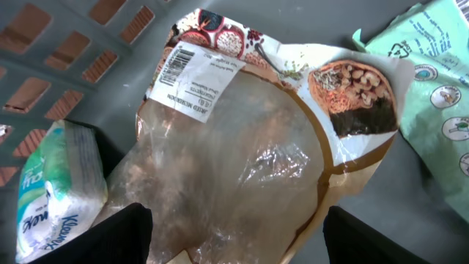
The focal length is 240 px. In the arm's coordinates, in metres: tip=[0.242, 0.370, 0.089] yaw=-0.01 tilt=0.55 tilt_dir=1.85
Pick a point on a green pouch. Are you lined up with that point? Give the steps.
Green pouch: pixel (432, 95)
Spot straight below the gripper: (238, 207)
Offset right in the picture ≈ 0.098 m
Offset up in the picture ≈ 0.056 m
Picture right, in the arm's axes = (cos(yaw), sin(yaw)) = (cos(-0.01), sin(-0.01)) = (1.000, -0.010)
Picture up, in the arm's axes = (-sin(yaw), cos(yaw)) = (0.010, 1.000)
Move = offset right · picture right + offset up · picture up = 0.098 · (1.000, -0.010) + 0.056 · (0.010, 1.000) = (0.099, 0.055) m
Goal = tip + move = (0.242, 0.370) + (0.099, 0.055) = (0.341, 0.425) m
Length of the move = √(0.099² + 0.055²) = 0.113 m
Lined up (within 0.02 m)? 0.113 ≥ 0.02, so no
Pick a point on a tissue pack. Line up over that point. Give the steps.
Tissue pack: pixel (55, 190)
Spot straight below the gripper: (238, 207)
Offset right in the picture ≈ -0.094 m
Offset up in the picture ≈ 0.005 m
Picture right, in the arm's axes = (cos(yaw), sin(yaw)) = (cos(-0.01), sin(-0.01)) = (1.000, -0.010)
Picture up, in the arm's axes = (-sin(yaw), cos(yaw)) = (0.010, 1.000)
Move = offset right · picture right + offset up · picture up = -0.094 · (1.000, -0.010) + 0.005 · (0.010, 1.000) = (-0.094, 0.006) m
Goal = tip + move = (0.242, 0.370) + (-0.094, 0.006) = (0.148, 0.376) m
Length of the move = √((-0.094)² + 0.006²) = 0.094 m
Already lined up (within 0.02 m)? 0.094 ≥ 0.02, so no
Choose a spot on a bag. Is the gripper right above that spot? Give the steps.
Bag: pixel (242, 161)
Spot straight below the gripper: (238, 207)
Offset right in the picture ≈ 0.002 m
Offset up in the picture ≈ 0.021 m
Picture right, in the arm's axes = (cos(yaw), sin(yaw)) = (cos(-0.01), sin(-0.01)) = (1.000, -0.010)
Picture up, in the arm's axes = (-sin(yaw), cos(yaw)) = (0.010, 1.000)
Move = offset right · picture right + offset up · picture up = 0.002 · (1.000, -0.010) + 0.021 · (0.010, 1.000) = (0.002, 0.021) m
Goal = tip + move = (0.242, 0.370) + (0.002, 0.021) = (0.244, 0.391) m
Length of the move = √(0.002² + 0.021²) = 0.021 m
Lined up (within 0.02 m)? 0.021 ≥ 0.02, so no
